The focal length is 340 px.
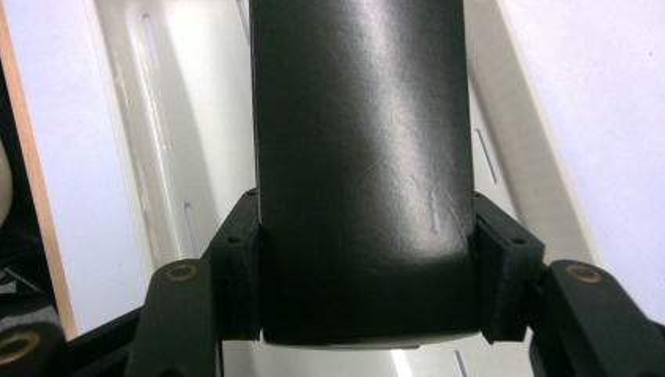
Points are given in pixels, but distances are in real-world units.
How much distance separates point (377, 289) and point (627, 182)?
22.5cm

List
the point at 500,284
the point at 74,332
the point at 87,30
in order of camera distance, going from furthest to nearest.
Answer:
1. the point at 87,30
2. the point at 74,332
3. the point at 500,284

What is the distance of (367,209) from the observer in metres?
0.081

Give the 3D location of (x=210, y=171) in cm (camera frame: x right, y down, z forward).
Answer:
(-6.8, -1.0, 19.0)

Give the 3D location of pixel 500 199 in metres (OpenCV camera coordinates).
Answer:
(0.100, 0.007, 0.203)

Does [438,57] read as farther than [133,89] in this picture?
No

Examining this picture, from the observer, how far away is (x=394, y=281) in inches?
3.16

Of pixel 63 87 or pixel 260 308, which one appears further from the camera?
pixel 63 87

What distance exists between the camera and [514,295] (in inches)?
2.89

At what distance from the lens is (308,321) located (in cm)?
8.0

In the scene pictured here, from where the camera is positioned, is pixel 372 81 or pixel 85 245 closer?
pixel 372 81

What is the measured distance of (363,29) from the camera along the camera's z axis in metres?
0.082

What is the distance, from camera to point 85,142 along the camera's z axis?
187 mm

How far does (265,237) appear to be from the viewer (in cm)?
8.1

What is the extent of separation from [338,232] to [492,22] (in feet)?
0.565

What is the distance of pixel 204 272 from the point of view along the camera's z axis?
6.8 centimetres

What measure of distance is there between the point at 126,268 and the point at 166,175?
0.173ft

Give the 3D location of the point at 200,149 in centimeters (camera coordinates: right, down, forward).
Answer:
(-7.4, -2.2, 19.1)

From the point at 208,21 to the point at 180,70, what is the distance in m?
0.035

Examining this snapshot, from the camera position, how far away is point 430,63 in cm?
8.3

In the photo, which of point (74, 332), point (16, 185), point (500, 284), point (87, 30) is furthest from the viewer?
point (16, 185)

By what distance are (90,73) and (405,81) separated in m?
0.194

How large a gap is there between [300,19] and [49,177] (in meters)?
0.179
